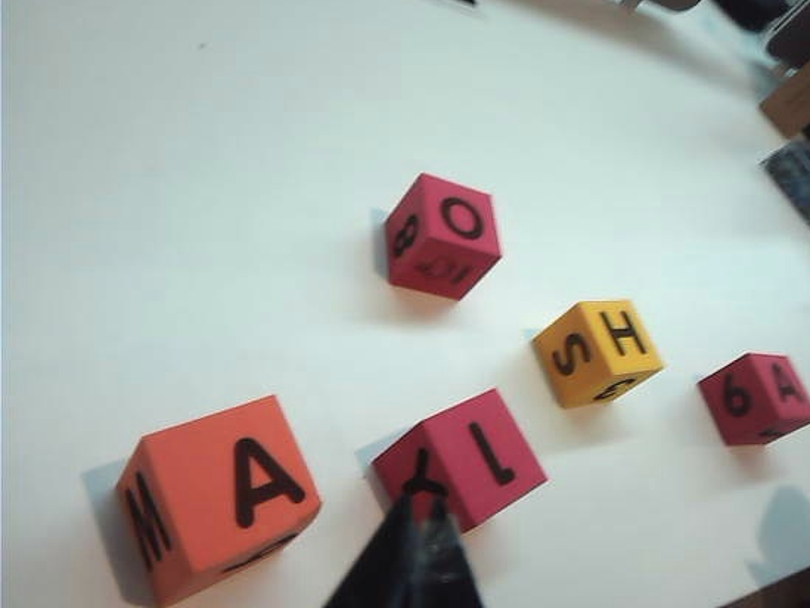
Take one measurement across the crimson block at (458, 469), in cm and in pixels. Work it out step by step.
Physical span ~ 5.0 cm
Endpoints: (428, 417), (487, 518)
Apparent span = sqrt((487 - 428)**2 + (518 - 417)**2) = 117 px
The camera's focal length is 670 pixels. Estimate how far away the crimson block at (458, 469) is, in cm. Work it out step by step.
Depth = focal length * physical span / apparent span = 670 * 5.0 / 117 = 28.6 cm
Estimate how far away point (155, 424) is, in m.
0.29
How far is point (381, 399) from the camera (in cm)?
35.3
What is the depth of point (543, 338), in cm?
43.3
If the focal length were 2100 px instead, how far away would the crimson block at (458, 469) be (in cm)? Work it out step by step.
Depth = focal length * physical span / apparent span = 2100 * 5.0 / 117 = 89.7 cm
